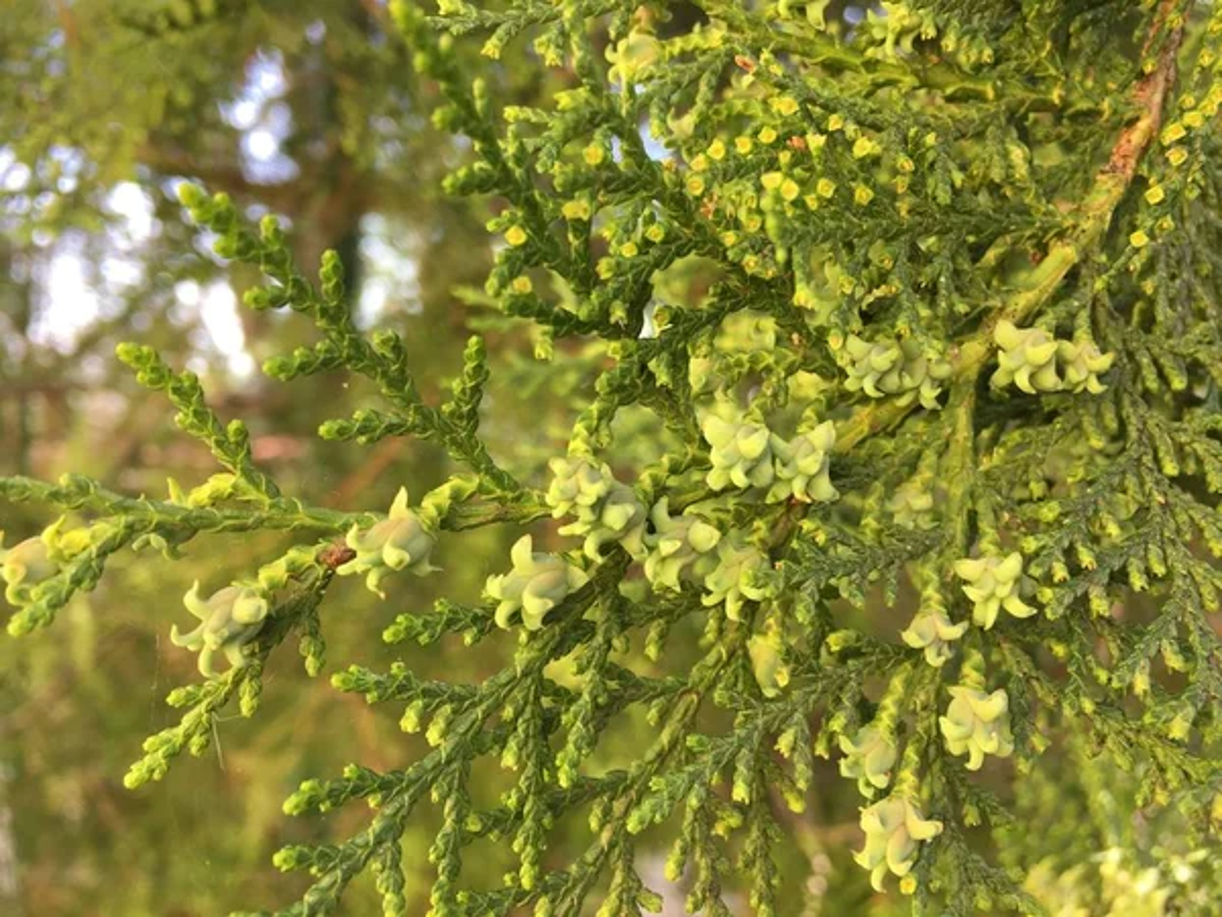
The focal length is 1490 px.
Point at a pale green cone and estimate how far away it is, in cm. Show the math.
Pixel: (390, 547)
Endpoints: (341, 575), (424, 522)
Span in pixels = sqrt((424 - 341)^2 + (575 - 522)^2) = 98 px
True span: about 1.3 cm
Distance from the camera = focal length * true span / span in pixels = 1490 * 1.3 / 98 = 19.8 cm
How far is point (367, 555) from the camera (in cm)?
19.6
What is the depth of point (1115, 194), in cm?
23.2
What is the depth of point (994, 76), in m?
0.235
